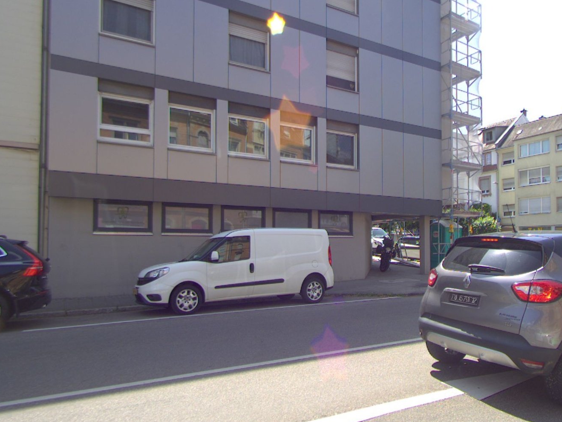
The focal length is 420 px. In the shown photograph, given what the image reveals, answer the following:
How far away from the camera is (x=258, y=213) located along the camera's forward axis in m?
13.9

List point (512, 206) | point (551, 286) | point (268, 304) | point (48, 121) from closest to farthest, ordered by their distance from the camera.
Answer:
point (551, 286), point (268, 304), point (48, 121), point (512, 206)

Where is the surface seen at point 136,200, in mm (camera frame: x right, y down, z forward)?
(-4037, -276, 12396)

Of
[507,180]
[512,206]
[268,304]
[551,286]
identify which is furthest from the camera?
[507,180]

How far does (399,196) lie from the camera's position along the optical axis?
1585 centimetres

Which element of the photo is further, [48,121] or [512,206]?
[512,206]

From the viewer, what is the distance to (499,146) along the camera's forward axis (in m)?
47.7

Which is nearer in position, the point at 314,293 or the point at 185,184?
the point at 314,293

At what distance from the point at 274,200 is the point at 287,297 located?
137 inches

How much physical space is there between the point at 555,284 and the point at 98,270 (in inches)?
439

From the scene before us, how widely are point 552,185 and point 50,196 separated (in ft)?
143

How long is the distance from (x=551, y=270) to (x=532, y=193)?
44.8m

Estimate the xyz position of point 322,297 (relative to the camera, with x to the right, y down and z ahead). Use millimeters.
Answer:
(1120, 2212, 11090)

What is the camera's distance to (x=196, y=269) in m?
9.15

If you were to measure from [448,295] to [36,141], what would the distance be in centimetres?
1108

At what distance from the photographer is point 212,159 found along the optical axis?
12.9m

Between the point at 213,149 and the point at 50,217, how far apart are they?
15.1ft

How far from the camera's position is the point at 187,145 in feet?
42.1

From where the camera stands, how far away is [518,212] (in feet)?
140

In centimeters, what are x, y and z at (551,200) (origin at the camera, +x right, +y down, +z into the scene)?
(2717, -105, 3972)

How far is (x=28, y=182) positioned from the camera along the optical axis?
37.1 feet

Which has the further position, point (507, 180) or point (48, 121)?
point (507, 180)

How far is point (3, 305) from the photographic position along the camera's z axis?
25.1 feet
